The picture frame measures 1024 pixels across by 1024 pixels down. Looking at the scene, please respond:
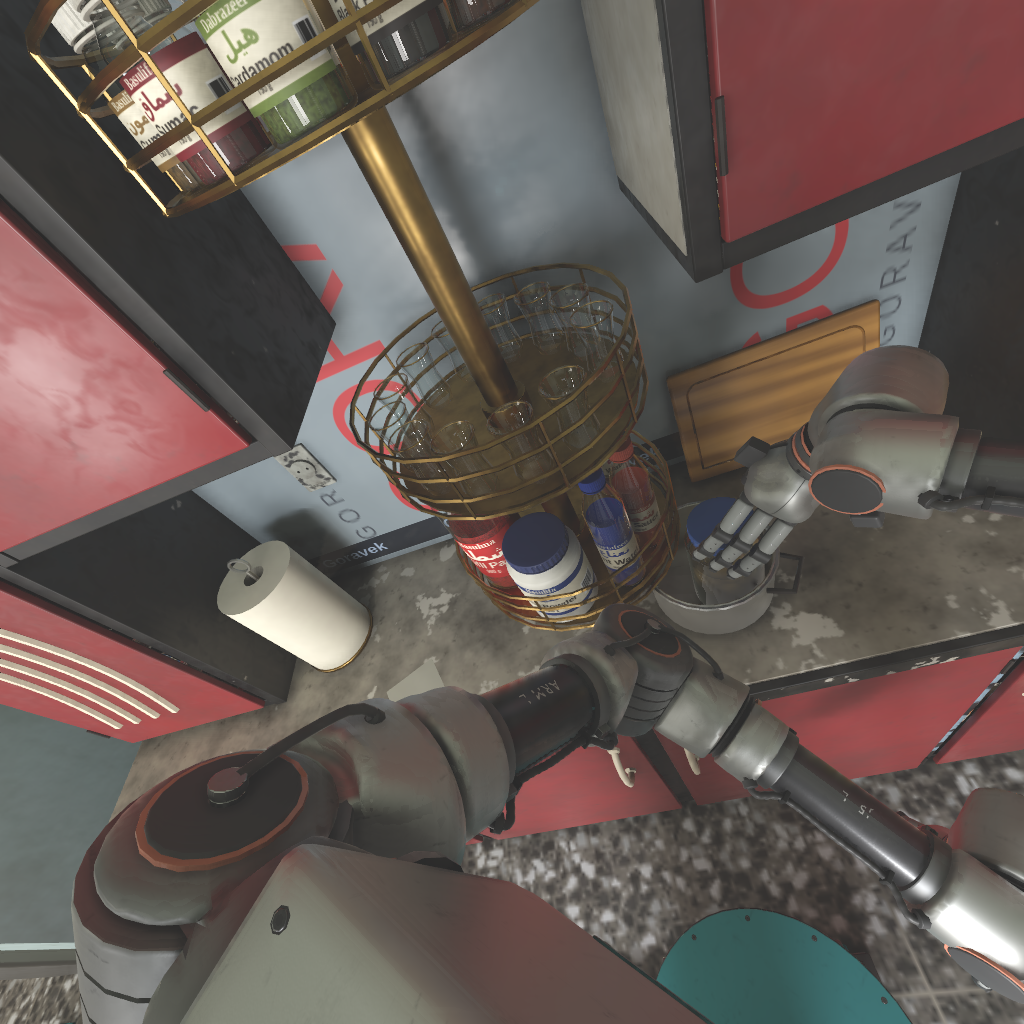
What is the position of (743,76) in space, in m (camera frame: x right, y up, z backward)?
(0.144, 0.271, -0.304)

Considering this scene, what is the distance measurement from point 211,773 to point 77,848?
1.324 meters

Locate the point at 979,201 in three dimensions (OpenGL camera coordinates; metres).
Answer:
(0.582, 0.387, -0.607)

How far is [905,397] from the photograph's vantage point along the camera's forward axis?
0.359 metres

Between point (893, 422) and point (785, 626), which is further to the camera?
point (785, 626)

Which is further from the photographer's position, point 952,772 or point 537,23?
point 952,772

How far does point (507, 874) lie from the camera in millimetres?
1298

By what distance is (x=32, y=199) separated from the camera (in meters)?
0.333

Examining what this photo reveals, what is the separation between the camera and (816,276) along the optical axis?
0.702 m

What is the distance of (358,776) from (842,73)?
0.500 m

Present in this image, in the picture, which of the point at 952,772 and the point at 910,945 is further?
the point at 952,772

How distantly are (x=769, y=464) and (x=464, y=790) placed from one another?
0.416 meters

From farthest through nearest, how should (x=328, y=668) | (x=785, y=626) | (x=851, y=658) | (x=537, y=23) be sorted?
(x=328, y=668) > (x=785, y=626) > (x=851, y=658) > (x=537, y=23)

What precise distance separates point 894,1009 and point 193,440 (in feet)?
4.212

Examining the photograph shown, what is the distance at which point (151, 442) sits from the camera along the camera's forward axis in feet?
1.533

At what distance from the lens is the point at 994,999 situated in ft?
2.915

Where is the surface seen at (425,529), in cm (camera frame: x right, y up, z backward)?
(-18.4, -3.7, -103.6)

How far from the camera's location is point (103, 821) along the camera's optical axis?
112.8 cm

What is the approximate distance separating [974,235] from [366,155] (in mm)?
756

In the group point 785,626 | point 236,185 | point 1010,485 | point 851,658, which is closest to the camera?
point 236,185

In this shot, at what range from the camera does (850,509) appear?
371mm

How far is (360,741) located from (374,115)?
17.61 inches

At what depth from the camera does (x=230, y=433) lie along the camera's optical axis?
0.467 meters
